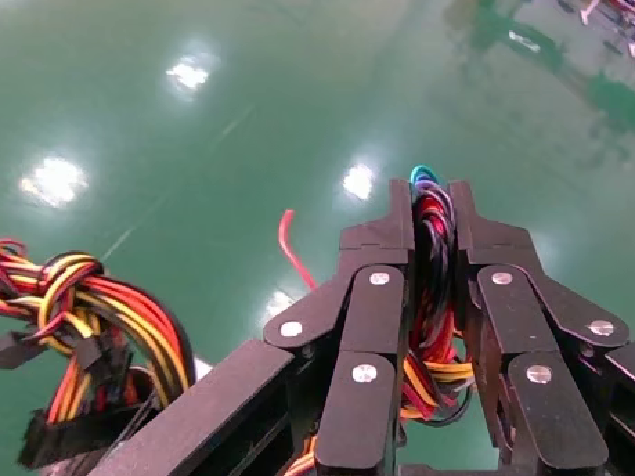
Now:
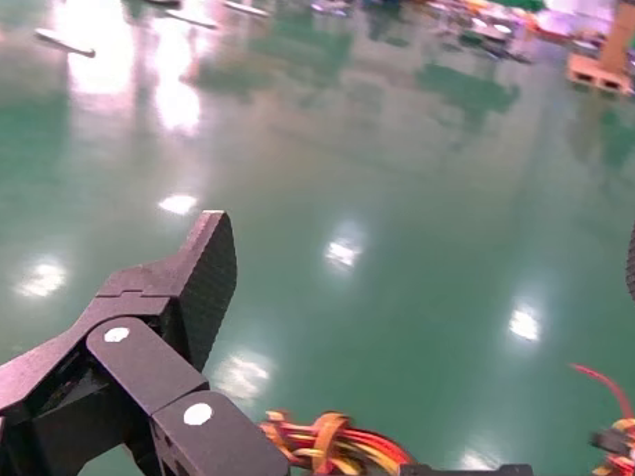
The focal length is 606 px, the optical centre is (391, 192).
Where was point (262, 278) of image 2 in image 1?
[84, 80]
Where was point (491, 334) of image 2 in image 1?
[322, 185]
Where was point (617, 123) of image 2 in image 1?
[493, 8]
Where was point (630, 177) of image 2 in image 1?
[490, 64]
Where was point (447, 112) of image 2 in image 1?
out of view
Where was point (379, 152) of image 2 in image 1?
out of view
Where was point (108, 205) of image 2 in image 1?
out of view
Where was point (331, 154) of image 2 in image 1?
out of view
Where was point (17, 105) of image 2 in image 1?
out of view
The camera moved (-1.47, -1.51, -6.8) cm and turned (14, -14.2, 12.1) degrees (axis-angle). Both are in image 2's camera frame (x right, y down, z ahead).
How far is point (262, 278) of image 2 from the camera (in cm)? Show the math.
Match in image 1: (84, 80)
Lens distortion: small
With the camera's turn undone = (84, 80) rotated by (-14, 14.2, -12.1) degrees = (255, 278)
Parallax in x = 255 - 262 = -7 px, too small to triangulate
Depth by eye: about 206.6 cm
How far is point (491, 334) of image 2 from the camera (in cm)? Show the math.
Match in image 1: (322, 185)
Lens distortion: small
With the camera's turn undone = (322, 185) rotated by (-14, 14.2, -12.1) degrees = (489, 335)
Parallax in x = 489 - 491 = -2 px, too small to triangulate
Depth by eye: about 201.1 cm
